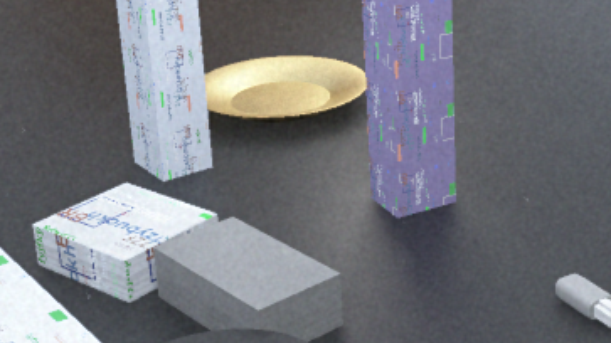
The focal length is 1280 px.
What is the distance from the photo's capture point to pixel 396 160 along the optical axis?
0.820 metres

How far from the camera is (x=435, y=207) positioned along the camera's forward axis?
847 millimetres

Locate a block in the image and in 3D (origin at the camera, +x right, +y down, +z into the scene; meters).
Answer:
[248,281], at (-0.030, 0.059, 0.707)

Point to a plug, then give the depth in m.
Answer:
(589,300), 0.700 m

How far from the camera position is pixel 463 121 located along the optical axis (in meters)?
0.984

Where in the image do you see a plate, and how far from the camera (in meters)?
(281, 88), 1.067 meters

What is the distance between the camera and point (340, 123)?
99.7 centimetres
